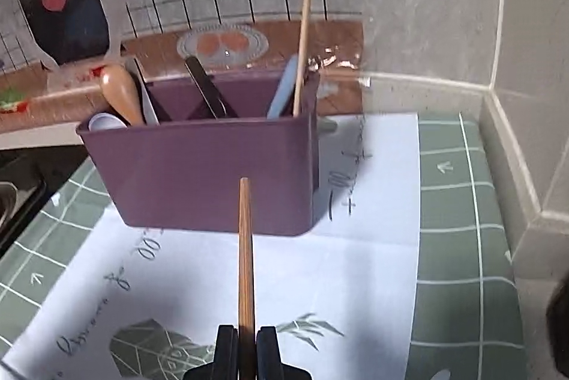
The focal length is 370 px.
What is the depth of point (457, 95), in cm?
33.2
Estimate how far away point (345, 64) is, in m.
0.362
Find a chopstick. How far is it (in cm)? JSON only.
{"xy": [299, 81], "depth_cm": 26.1}
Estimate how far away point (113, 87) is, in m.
0.292
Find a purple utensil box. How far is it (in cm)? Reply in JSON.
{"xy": [176, 173], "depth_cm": 27.6}
